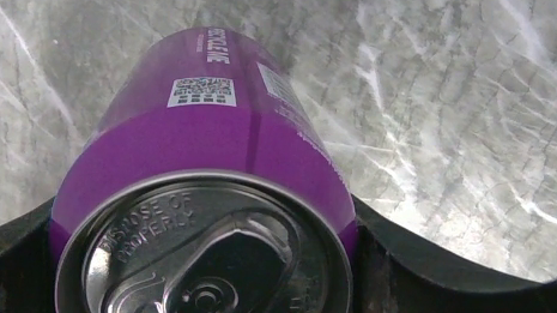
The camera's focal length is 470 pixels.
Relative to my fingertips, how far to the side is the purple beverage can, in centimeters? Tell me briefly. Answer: About 0.3 centimetres to the left, I think.
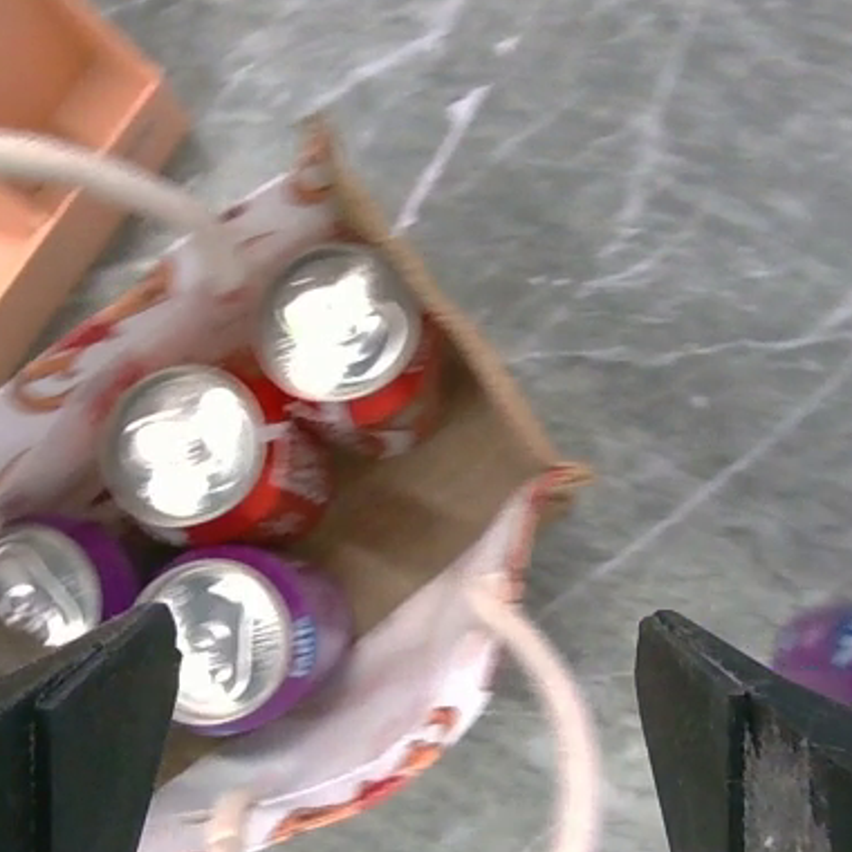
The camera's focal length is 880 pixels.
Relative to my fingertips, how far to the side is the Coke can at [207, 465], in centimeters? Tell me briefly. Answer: About 7.5 centimetres to the left, I think.
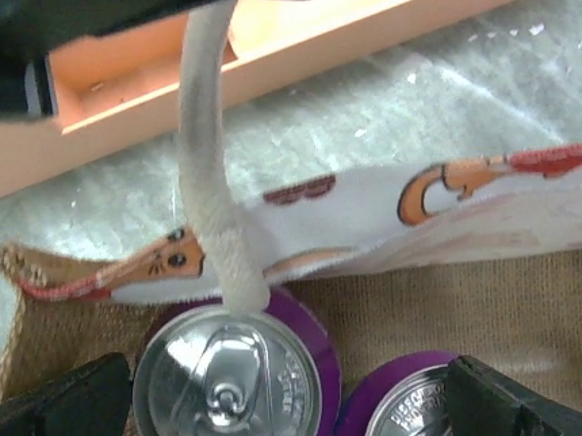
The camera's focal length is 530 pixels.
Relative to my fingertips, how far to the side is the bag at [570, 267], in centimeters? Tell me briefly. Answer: About 12.7 centimetres to the right, I think.
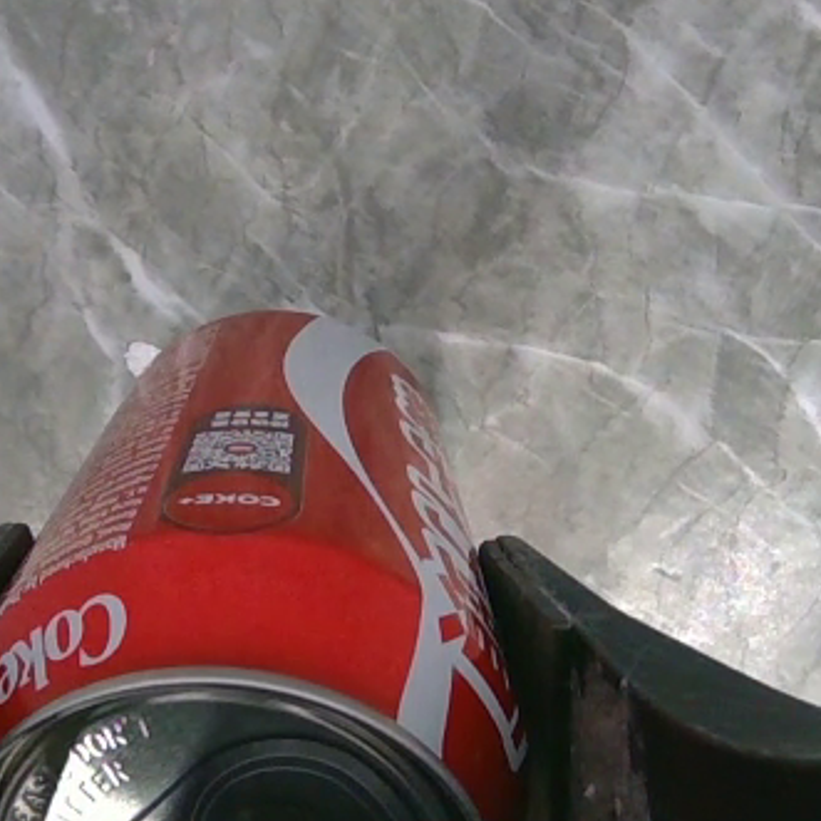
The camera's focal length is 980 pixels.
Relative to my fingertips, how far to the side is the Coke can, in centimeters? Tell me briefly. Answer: About 0.3 centimetres to the left, I think.
